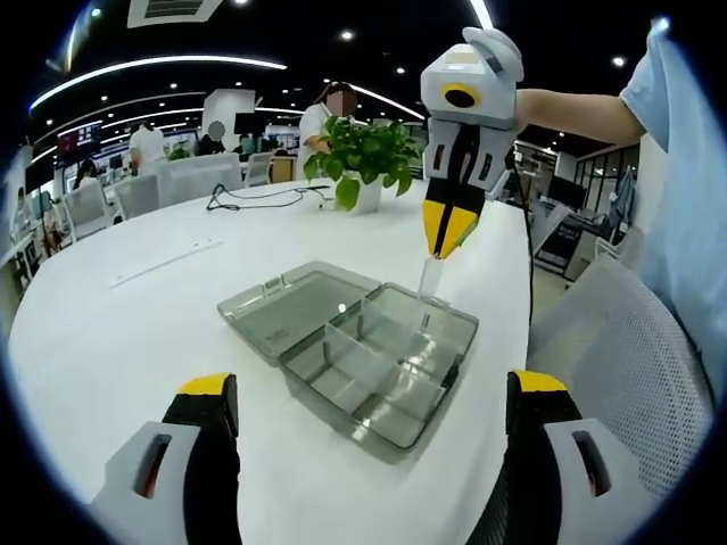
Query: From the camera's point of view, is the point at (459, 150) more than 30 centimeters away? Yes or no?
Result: no
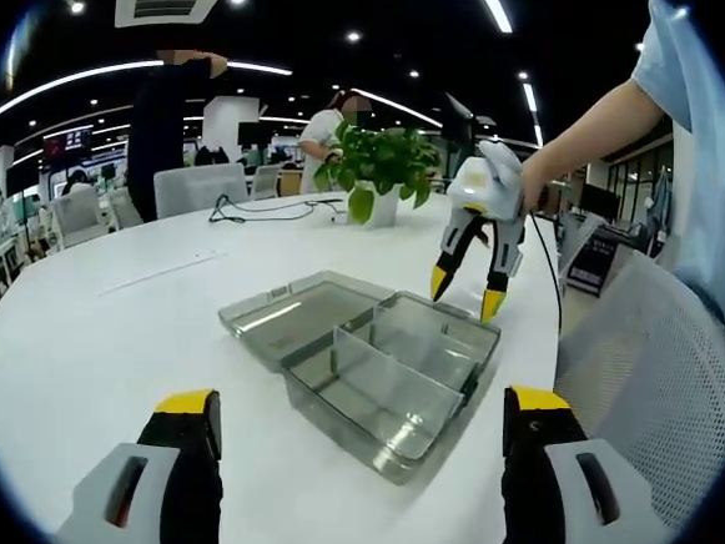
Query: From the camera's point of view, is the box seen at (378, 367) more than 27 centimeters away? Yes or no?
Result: no
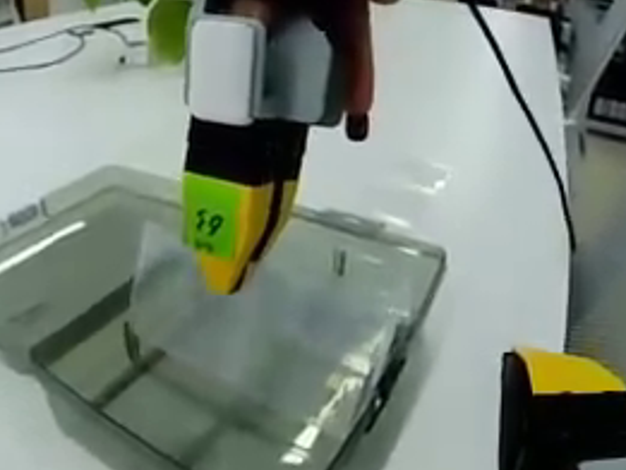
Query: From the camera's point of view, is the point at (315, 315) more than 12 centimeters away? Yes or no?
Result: yes
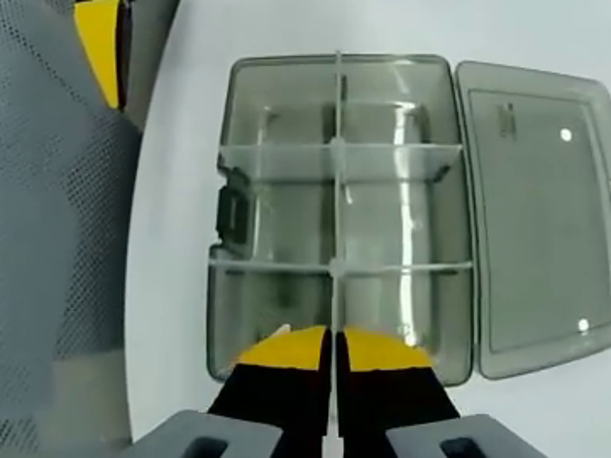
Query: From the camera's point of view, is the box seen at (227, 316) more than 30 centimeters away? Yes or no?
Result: no
